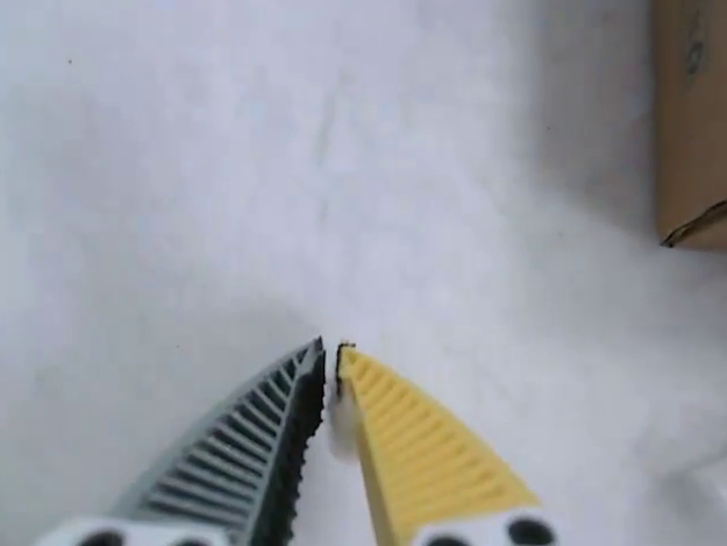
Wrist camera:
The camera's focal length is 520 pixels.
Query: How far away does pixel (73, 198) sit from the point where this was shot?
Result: ~0.164 m
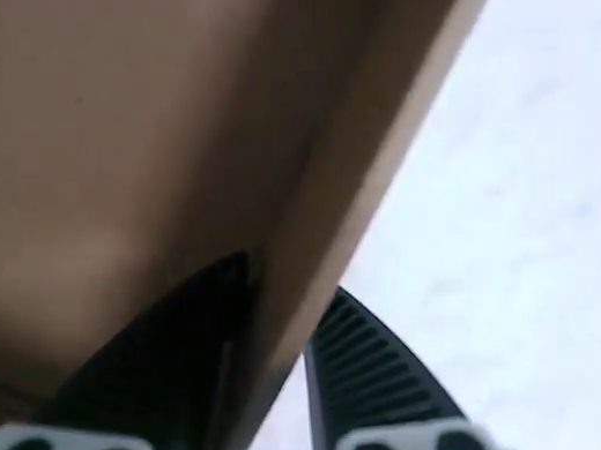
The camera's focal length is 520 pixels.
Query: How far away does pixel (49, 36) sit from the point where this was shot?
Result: ~0.124 m
